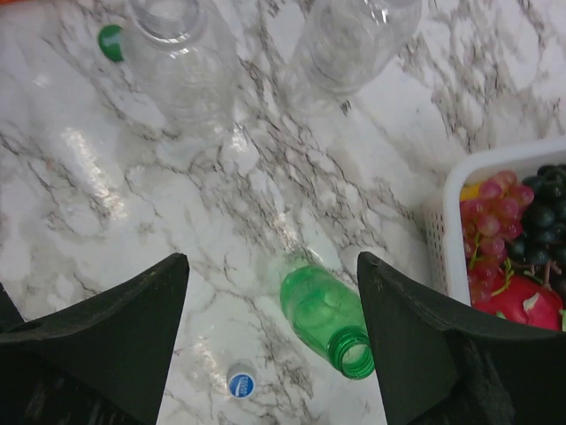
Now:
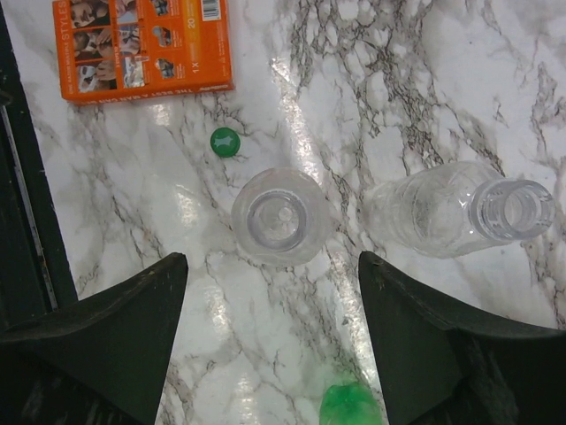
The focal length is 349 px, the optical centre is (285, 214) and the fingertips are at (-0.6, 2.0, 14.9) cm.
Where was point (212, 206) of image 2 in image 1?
[119, 118]
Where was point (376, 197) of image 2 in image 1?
[289, 80]
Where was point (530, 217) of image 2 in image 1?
out of view
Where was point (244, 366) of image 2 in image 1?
[194, 279]
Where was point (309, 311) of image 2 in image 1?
[248, 206]
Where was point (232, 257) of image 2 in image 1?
[154, 168]
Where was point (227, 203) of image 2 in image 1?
[135, 111]
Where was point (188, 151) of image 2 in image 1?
[76, 61]
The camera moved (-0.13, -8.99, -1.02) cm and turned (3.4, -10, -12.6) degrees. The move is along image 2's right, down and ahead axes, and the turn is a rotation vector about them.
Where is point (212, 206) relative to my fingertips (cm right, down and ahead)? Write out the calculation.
In image 1: (119, 118)
Lens distortion: small
With the camera's turn undone = (119, 118) rotated by (-3.4, 10, 12.6) degrees = (211, 120)
Shift in y = 120 - 206 = -86 px
Pixels from centre = 120 - 214 = -94 px
Depth = (focal length · move down - pixels from centre · move ahead) / shift = (349 · (-8.99) - (-94) · (-1.02)) / (-86) = (-3137.51 - 95.88) / (-86) = -3233.39 / (-86) = 37.6 cm
Right of the camera = (x - centre x) · depth / focal length = (212 - 285) · 37.6 / 349 = -7.9 cm
Down from the camera = (y - centre y) · depth / focal length = (206 - 214) · 37.6 / 349 = -0.9 cm
Offset = (right, down, depth) - fingertips = (-7.9, -0.9, 37.6) - (-0.6, 2.0, 14.9) = (-7.3, -2.9, 22.7) cm
Between the fingers? no
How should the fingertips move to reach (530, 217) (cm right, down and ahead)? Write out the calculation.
In image 1: out of view, so can't triangulate
Estimated depth ≈ 15.5 cm
Right of the camera ≈ 11.1 cm
Down from the camera ≈ 0.1 cm
Offset = (right, down, depth) - fingertips = (11.1, 0.1, 15.5) - (-0.6, 2.0, 14.9) = (11.7, -1.9, 0.6) cm
Between the fingers? no
